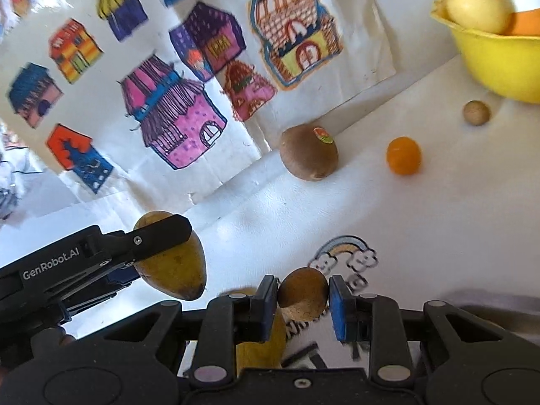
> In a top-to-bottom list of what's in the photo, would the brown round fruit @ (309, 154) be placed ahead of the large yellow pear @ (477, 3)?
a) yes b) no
b
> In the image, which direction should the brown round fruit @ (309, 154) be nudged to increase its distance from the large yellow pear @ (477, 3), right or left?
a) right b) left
b
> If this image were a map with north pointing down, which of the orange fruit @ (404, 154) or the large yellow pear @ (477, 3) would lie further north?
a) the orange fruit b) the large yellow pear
a
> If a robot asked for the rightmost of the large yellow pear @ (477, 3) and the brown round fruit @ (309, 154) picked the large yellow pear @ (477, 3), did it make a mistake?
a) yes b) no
b
